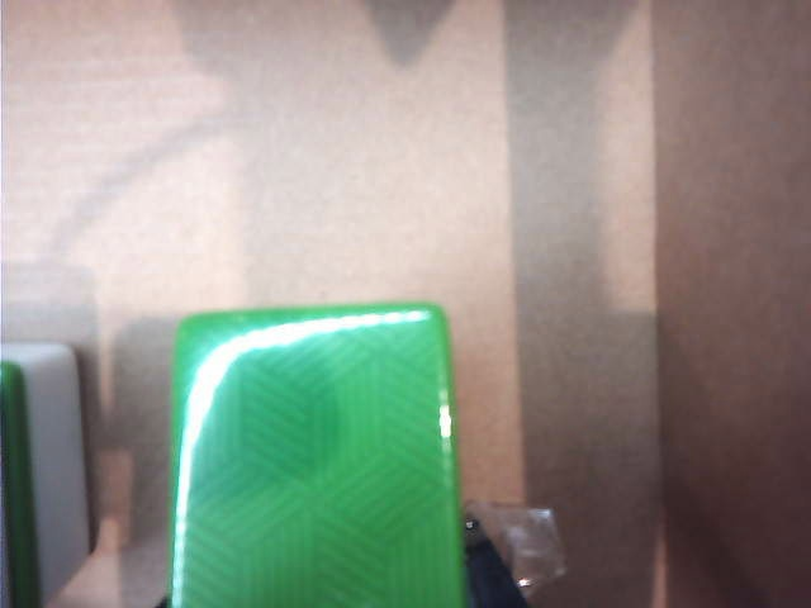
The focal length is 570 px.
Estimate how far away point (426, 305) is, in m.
0.061
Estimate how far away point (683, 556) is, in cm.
10.9
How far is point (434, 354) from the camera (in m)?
0.060
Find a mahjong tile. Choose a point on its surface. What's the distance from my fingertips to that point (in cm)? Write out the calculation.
Where the fingertips would meet: pixel (360, 536), depth ≈ 9.5 cm
Mahjong tile: pixel (318, 457), depth ≈ 6.0 cm
Ahead = object depth − fingertip depth = 6.0 − 9.5 = -3.5 cm
Right of the fingertips ≈ -0.1 cm
Down from the fingertips ≈ -2.2 cm
Distance = √(ahead² + right² + down²) = √((-3.5)² + (-0.1)² + (-2.2)²) = 4.1 cm
